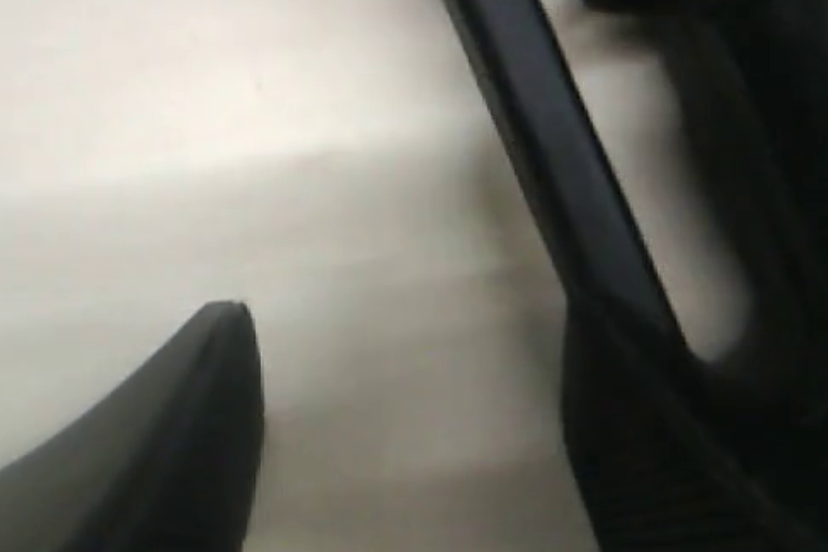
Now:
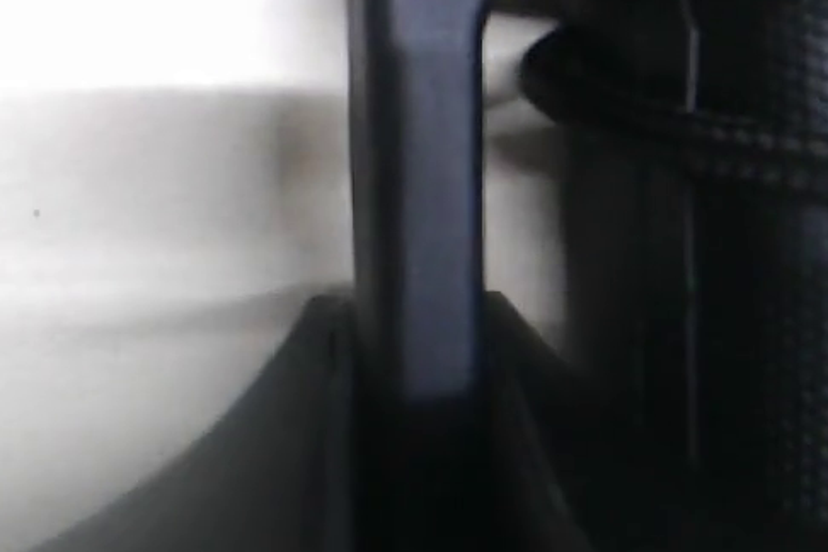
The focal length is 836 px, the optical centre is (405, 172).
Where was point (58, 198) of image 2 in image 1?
[264, 69]
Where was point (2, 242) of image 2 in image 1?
[234, 105]
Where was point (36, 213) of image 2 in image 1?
[252, 82]
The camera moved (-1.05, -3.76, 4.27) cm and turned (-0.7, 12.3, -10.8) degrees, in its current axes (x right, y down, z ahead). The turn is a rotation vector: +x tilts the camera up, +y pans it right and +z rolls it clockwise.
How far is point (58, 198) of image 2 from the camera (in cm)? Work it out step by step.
Match in image 1: (264, 69)
Lens distortion: small
Without the rotation = (264, 69) rotated by (0.7, -12.3, 10.8) degrees = (95, 8)
Parallax in y = 8 − 198 = -190 px
Pixels from centre = 8 − 172 = -164 px
Depth = (focal length × move down − pixels from centre × move ahead) ÷ parallax = (836 × (-3.76) − (-164) × 4.27) ÷ (-190) = (-3143.36 − (-700.28)) ÷ (-190) = -2443.08 ÷ (-190) = 12.9 cm
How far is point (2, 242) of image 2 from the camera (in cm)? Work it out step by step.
Match in image 1: (234, 105)
Lens distortion: small
Without the rotation = (234, 105) rotated by (0.7, -12.3, 10.8) degrees = (54, 39)
Parallax in y = 39 − 242 = -203 px
Pixels from centre = 39 − 172 = -133 px
Depth = (focal length × move down − pixels from centre × move ahead) ÷ parallax = (836 × (-3.76) − (-133) × 4.27) ÷ (-203) = (-3143.36 − (-567.91)) ÷ (-203) = -2575.45 ÷ (-203) = 12.7 cm
